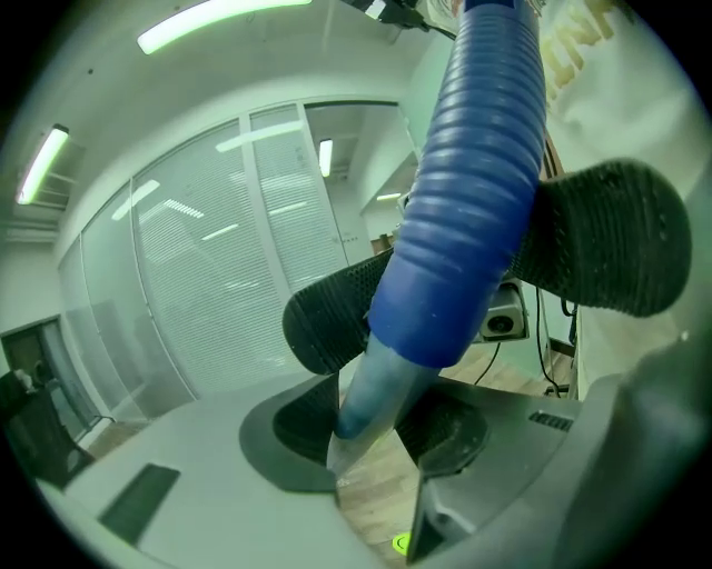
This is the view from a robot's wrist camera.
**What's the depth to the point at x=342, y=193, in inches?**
Around 169.5 inches.

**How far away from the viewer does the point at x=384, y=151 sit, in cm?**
260.4 centimetres.

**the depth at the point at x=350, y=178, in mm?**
That's 4294 millimetres.

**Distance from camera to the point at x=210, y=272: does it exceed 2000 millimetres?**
No.

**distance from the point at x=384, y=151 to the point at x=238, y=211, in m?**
About 2.822 metres, straight-line.

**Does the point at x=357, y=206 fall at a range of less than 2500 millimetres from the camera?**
No.

